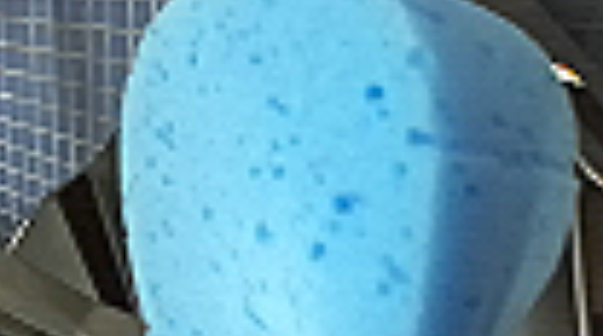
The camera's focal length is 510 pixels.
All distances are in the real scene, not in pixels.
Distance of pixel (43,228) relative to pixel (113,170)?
10.8 centimetres
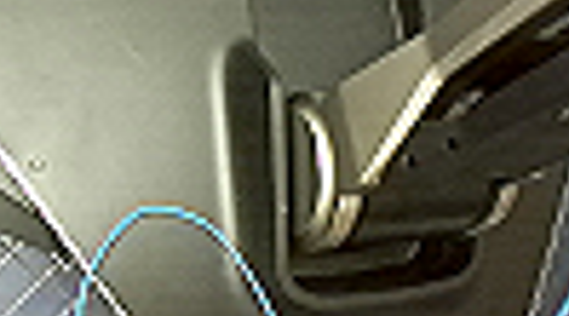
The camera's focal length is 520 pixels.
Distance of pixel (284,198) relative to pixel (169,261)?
9.9 centimetres
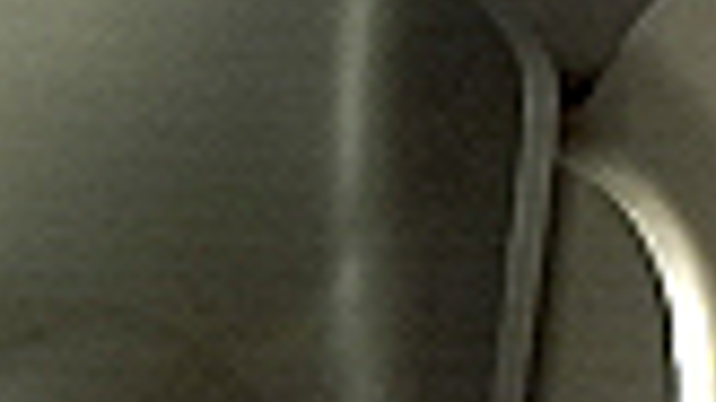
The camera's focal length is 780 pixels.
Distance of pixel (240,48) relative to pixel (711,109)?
11.5 centimetres
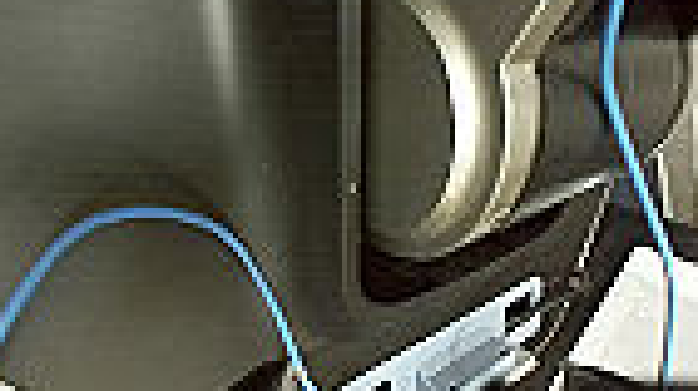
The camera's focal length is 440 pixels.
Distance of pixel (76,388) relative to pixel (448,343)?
22.1 centimetres
